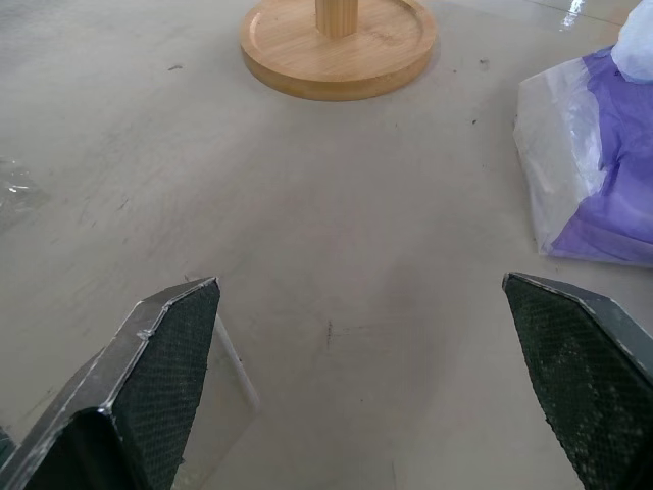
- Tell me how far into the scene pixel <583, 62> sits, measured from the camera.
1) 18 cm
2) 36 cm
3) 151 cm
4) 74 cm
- 1) 18 cm
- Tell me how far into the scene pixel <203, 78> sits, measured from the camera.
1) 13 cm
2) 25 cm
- 2) 25 cm
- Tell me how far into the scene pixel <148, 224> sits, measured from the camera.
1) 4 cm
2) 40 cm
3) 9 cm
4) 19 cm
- 4) 19 cm
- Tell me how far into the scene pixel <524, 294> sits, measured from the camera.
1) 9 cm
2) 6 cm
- 1) 9 cm
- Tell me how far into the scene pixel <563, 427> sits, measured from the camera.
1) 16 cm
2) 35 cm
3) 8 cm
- 3) 8 cm
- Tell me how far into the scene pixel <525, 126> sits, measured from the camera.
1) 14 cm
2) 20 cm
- 2) 20 cm
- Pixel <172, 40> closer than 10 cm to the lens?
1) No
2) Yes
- 1) No
